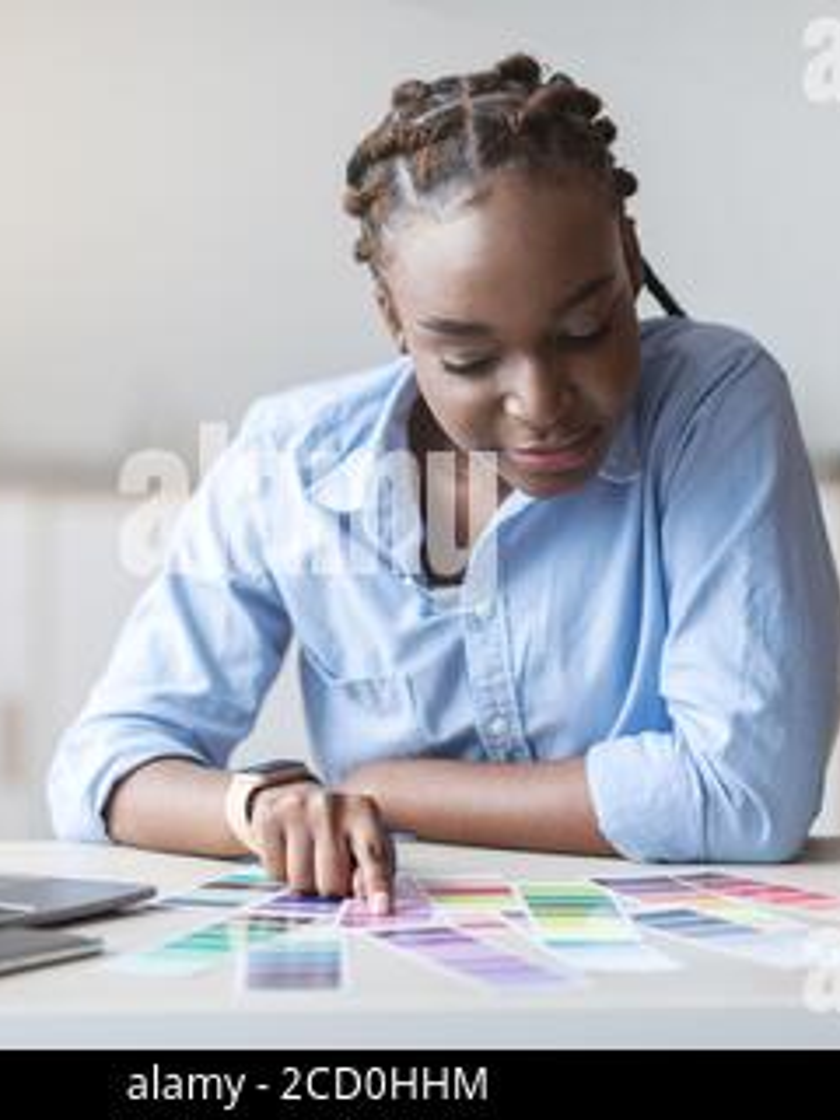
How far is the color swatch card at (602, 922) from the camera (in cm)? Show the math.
Opposite edges: (518, 885), (675, 968)
True span ≈ 8.7 cm
Span in pixels = √((675 − 518)² + (968 − 885)²) = 178 px
Focal length ≈ 4040 px
Depth = focal length × true span ÷ span in pixels = 4040 × 8.7 ÷ 178 = 197.5 cm
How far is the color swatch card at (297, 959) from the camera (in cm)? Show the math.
Opposite edges: (238, 961), (345, 961)
True span ≈ 5.0 cm
Span in pixels = 345 − 238 = 107 px
Depth = focal length × true span ÷ span in pixels = 4040 × 5.0 ÷ 107 = 188.8 cm
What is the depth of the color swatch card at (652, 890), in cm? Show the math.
Opposite edges: (592, 880), (700, 899)
True span ≈ 5.7 cm
Span in pixels = √((700 − 592)² + (899 − 880)²) = 110 px
Depth = focal length × true span ÷ span in pixels = 4040 × 5.7 ÷ 110 = 209.3 cm
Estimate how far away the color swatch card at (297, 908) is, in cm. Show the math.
Opposite edges: (256, 902), (340, 913)
True span ≈ 4.3 cm
Span in pixels = √((340 − 256)² + (913 − 902)²) = 85 px
Depth = focal length × true span ÷ span in pixels = 4040 × 4.3 ÷ 85 = 204.4 cm
